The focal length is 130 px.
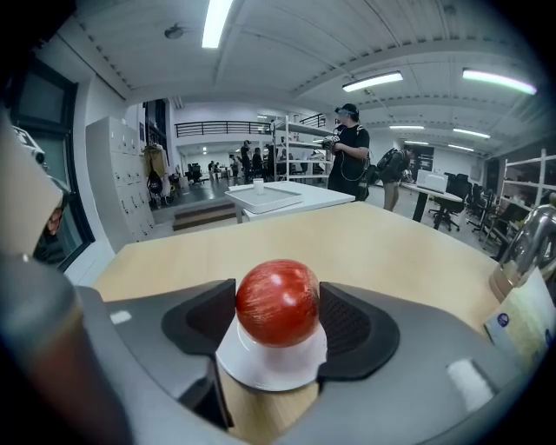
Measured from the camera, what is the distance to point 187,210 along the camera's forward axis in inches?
94.11

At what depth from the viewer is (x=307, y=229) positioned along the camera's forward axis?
36.5cm

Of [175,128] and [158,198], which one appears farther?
[175,128]

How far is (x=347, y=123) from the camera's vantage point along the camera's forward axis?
48.61 inches

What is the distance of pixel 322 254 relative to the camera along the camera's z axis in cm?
26.1

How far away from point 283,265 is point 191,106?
884.7cm

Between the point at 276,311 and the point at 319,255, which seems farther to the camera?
the point at 319,255

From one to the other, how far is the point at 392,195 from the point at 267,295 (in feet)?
8.989

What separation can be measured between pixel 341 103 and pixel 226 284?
16.192 ft

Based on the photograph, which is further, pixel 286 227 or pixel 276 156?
pixel 276 156

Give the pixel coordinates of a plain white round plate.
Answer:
(260, 367)

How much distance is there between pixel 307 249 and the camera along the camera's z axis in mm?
277

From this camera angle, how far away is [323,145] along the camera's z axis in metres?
1.401

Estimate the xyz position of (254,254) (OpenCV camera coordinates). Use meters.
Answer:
(-0.050, 0.079, 0.272)

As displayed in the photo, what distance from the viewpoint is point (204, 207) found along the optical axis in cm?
256.6

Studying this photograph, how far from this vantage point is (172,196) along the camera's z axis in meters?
2.819

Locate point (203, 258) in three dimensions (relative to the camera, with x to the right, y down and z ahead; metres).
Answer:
(-0.163, 0.091, 0.259)

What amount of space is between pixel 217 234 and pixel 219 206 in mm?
2559
